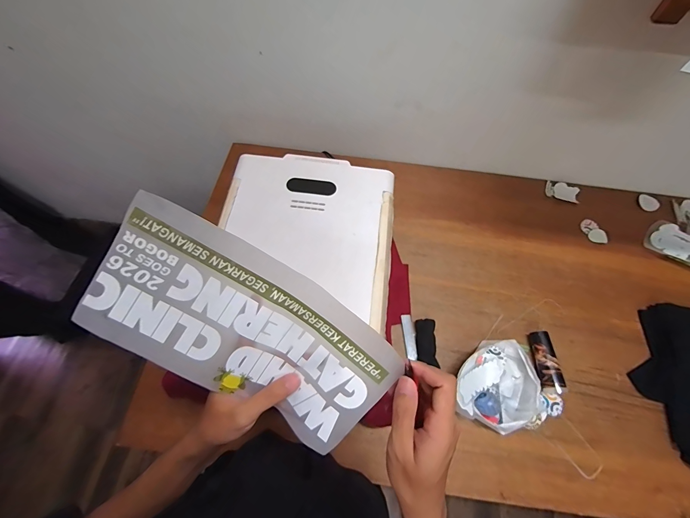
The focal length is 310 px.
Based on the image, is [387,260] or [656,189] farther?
[656,189]

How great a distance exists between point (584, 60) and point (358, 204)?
67.7 centimetres

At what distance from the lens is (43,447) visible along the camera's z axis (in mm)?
1306

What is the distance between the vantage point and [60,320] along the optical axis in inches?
57.19

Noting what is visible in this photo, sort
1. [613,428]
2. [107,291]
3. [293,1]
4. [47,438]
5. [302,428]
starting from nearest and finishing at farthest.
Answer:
[107,291] < [302,428] < [293,1] < [613,428] < [47,438]

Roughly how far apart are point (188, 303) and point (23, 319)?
1.725 meters

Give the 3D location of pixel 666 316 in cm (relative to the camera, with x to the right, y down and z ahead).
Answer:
(84.8, 15.0, 81.4)

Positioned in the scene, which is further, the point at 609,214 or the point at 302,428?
the point at 609,214

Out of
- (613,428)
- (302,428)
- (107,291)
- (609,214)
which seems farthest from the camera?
(609,214)

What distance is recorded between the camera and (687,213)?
986mm

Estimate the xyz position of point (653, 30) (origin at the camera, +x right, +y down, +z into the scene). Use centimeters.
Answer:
(67.8, -50.2, 67.8)

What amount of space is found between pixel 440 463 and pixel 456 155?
995 millimetres

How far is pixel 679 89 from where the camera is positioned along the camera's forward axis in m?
0.748

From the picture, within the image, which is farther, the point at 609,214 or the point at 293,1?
the point at 609,214

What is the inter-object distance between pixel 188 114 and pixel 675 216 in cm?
181.7

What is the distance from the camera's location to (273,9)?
2.141 ft

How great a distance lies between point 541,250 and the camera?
0.930m

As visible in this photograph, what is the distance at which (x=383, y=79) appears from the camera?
0.904 meters

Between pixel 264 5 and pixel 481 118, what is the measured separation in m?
0.676

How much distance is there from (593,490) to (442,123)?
1017 millimetres

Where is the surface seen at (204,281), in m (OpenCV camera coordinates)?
(-0.127, 0.020, 0.280)

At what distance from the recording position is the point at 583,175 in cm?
99.7

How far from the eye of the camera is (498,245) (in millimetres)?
929
